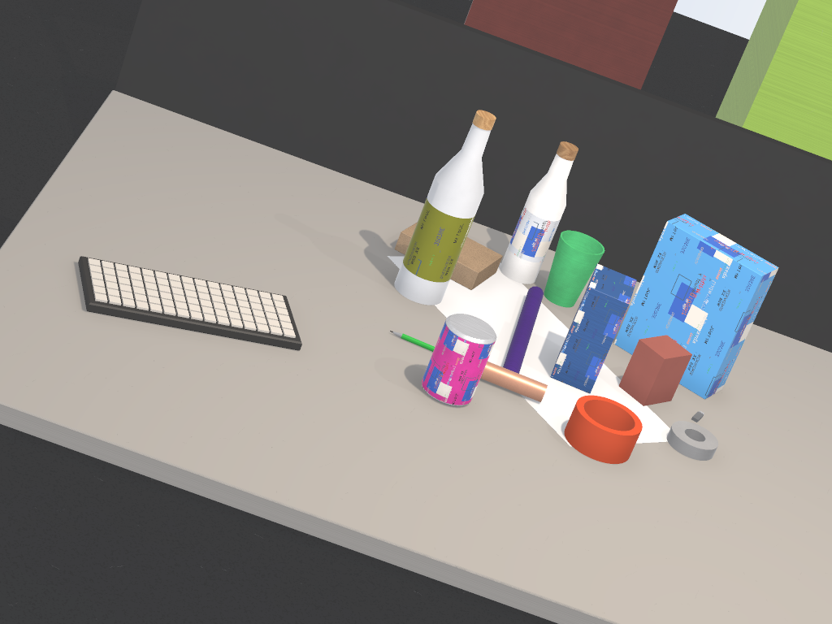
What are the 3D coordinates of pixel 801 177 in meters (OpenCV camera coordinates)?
(0.634, -0.221, 3.670)

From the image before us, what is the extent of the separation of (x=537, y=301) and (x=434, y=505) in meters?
0.656

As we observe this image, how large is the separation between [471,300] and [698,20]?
4.507m

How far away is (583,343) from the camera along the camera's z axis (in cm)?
321.4

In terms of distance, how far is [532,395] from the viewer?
315.5cm

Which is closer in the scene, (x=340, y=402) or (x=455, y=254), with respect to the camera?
(x=340, y=402)

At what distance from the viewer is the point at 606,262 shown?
377.2 cm

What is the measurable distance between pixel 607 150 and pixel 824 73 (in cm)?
229.7

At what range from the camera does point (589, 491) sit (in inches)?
117.78

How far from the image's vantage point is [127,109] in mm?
3570

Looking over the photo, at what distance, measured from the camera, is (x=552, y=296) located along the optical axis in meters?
3.470

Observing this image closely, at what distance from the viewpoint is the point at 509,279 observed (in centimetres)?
349.5

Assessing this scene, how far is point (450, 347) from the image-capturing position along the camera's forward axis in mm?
3031

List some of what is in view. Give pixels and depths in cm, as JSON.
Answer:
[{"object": "cup", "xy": [572, 267], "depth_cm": 343.6}, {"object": "bottle", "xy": [445, 219], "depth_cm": 325.2}]

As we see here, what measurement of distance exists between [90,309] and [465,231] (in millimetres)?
608

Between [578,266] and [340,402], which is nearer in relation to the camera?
[340,402]

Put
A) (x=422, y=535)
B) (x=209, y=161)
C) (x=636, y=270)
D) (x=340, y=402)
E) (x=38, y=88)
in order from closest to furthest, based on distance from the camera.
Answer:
(x=422, y=535) < (x=340, y=402) < (x=209, y=161) < (x=636, y=270) < (x=38, y=88)

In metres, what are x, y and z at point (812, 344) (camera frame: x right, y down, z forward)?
(0.674, 0.056, 3.794)
